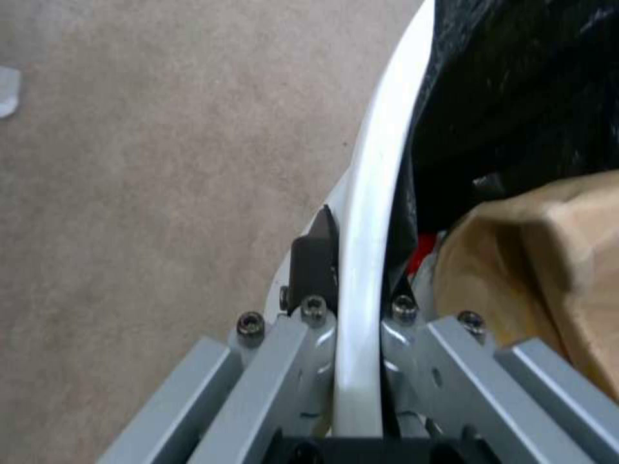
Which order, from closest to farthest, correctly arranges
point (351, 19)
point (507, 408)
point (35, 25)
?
1. point (507, 408)
2. point (35, 25)
3. point (351, 19)

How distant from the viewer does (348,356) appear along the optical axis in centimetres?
9.5

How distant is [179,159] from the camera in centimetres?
50.5

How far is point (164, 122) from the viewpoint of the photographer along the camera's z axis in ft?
1.720

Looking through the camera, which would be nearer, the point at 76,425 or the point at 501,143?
the point at 501,143

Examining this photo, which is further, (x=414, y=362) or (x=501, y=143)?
(x=501, y=143)

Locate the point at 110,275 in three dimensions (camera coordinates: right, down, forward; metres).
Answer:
(-0.252, 0.042, 0.400)

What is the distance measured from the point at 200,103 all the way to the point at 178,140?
0.081m

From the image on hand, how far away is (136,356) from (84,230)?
15.0cm

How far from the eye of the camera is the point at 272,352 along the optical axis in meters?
0.082

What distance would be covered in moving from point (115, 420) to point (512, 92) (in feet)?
1.373

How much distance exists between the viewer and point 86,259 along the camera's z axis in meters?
0.399

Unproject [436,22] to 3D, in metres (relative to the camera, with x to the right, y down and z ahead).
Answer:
(0.047, -0.057, 0.115)

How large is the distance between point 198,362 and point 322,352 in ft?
0.116

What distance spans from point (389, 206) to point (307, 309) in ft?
0.122

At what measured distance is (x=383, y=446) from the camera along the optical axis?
0.065m

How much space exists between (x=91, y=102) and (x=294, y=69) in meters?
0.397

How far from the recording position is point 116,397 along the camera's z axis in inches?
13.82

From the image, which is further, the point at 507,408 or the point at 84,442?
the point at 84,442

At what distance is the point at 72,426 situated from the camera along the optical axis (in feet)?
1.082

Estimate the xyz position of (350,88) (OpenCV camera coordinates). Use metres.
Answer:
(0.099, -0.256, 0.755)

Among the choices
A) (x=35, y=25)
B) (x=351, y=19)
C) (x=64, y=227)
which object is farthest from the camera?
(x=351, y=19)

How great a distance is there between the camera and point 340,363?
0.096m
